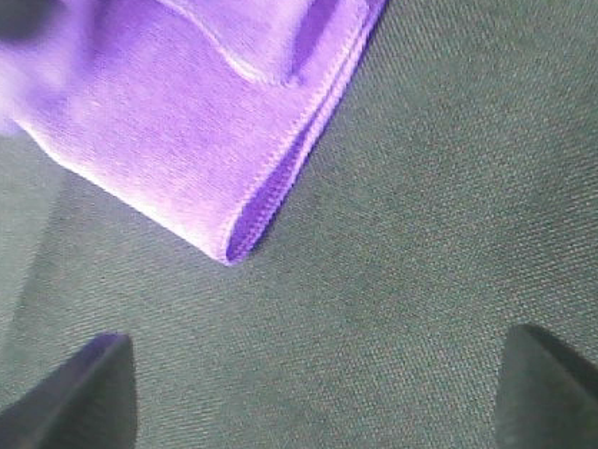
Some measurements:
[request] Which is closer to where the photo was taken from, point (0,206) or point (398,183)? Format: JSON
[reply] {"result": "point (398,183)"}
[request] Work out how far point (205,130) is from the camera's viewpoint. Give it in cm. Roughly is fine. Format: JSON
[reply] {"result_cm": 30}
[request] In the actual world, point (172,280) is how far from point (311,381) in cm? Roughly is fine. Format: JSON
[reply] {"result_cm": 8}
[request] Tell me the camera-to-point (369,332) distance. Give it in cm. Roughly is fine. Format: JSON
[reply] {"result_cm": 30}
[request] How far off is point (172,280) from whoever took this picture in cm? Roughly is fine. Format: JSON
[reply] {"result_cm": 33}
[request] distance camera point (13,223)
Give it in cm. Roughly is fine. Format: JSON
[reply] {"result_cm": 36}
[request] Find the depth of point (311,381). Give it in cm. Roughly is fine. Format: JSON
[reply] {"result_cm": 31}
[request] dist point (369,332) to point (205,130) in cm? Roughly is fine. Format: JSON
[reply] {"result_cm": 11}
